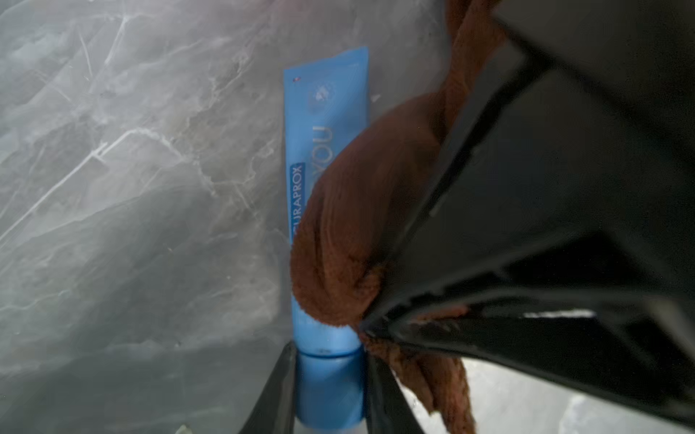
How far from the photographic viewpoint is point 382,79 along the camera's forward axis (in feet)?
0.425

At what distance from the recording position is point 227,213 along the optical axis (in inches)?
4.73

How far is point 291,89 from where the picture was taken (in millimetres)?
118

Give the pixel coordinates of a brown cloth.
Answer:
[350,233]

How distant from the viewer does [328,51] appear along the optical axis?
13.3cm

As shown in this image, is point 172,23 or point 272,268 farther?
point 172,23

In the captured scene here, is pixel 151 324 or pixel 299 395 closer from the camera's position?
pixel 299 395

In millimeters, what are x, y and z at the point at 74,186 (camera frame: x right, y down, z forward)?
(-135, -15, 124)

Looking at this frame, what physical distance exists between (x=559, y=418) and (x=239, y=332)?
5.69 inches

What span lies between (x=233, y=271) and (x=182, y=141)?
0.069 meters

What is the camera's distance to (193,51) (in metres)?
0.134

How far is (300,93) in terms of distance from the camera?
11.6 cm

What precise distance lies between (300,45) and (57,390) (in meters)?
0.196

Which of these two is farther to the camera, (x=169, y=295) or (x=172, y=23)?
(x=172, y=23)

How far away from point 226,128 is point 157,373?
0.373ft

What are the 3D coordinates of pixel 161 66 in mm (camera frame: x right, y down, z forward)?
(-97, -78, 133)

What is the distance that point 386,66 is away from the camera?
131mm

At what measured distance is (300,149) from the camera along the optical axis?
0.108 metres
